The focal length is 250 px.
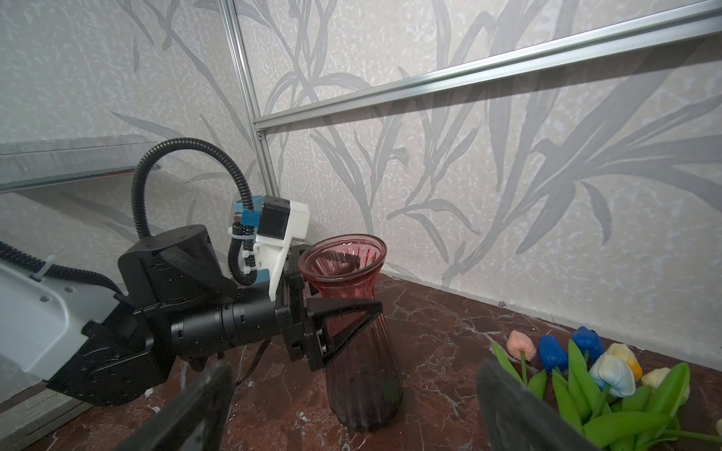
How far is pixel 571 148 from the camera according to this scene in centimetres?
37.9

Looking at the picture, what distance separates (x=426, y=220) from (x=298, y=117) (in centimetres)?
40.9

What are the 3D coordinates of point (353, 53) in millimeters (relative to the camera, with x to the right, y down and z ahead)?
(3, -351, 546)

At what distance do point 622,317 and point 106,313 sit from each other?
0.67 meters

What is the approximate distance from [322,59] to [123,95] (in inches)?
18.47

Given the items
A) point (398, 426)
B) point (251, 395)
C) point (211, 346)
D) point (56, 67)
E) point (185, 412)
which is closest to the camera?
point (185, 412)

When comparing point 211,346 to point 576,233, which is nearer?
point 211,346

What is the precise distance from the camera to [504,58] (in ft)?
1.18

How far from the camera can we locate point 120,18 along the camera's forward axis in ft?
1.87

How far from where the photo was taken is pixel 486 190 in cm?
47.3

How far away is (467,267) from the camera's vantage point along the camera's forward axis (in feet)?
1.78

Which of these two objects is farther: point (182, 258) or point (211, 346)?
point (211, 346)

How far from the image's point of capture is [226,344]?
0.24 metres

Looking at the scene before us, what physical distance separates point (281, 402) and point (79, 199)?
60.8 cm

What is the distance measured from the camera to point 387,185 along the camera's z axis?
1.988 feet

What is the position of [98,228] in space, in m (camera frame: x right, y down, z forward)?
(-0.585, 0.002, 0.584)

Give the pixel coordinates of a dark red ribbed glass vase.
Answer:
(354, 352)

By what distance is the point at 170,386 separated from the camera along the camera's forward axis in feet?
1.41
